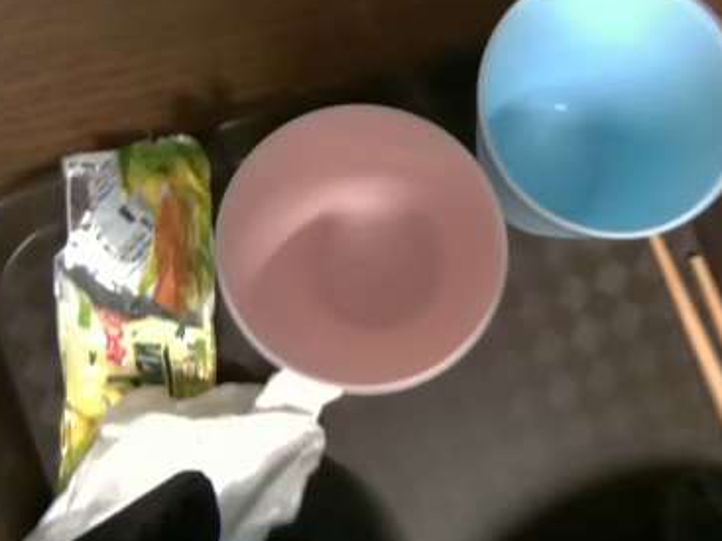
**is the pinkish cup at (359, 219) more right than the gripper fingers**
no

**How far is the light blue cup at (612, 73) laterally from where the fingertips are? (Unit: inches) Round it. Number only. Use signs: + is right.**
2

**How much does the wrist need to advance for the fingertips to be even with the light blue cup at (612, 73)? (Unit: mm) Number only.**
145

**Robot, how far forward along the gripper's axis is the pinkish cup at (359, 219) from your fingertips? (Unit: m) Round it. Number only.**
0.10

